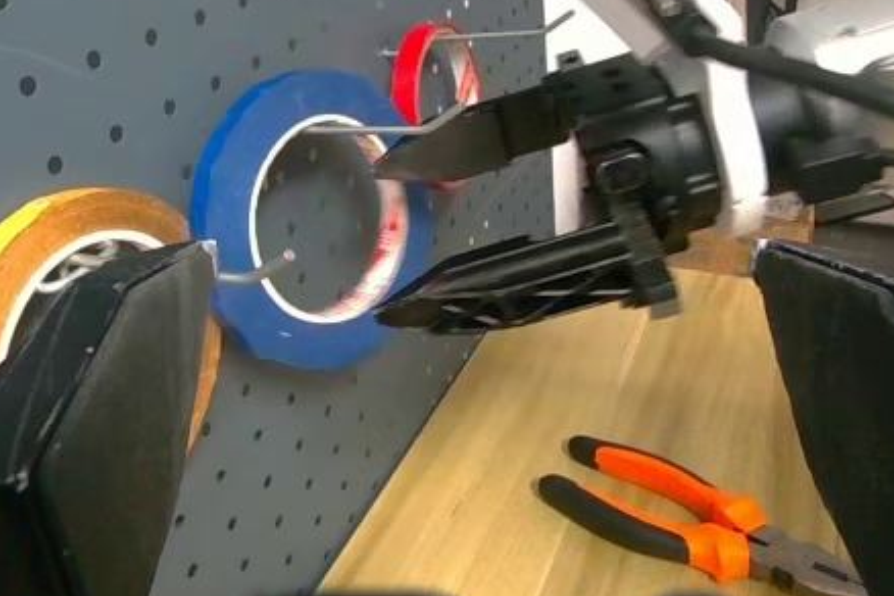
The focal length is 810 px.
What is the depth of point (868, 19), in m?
0.257
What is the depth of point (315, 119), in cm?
30.4
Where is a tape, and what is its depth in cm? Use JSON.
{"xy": [303, 92], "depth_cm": 29.8}
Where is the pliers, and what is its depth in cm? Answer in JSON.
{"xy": [733, 543], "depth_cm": 35.9}
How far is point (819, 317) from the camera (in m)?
0.091
